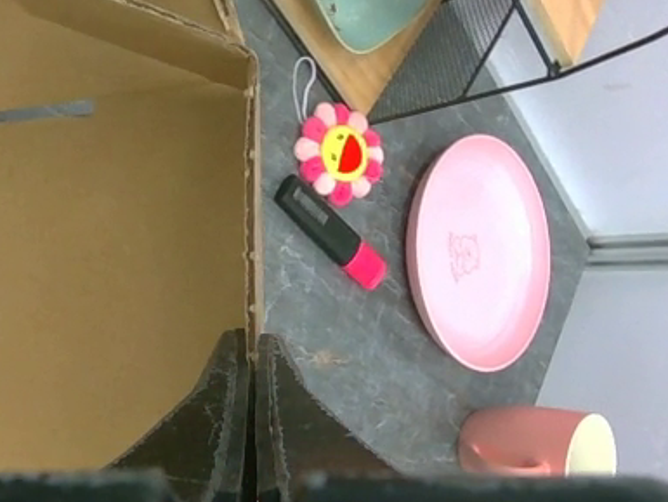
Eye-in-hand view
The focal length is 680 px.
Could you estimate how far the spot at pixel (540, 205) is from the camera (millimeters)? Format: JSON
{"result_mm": 648}
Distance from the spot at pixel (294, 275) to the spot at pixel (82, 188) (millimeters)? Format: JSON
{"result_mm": 275}
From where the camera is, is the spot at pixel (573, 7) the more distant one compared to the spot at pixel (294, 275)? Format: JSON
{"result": false}
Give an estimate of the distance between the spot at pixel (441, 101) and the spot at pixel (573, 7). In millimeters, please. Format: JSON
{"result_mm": 96}
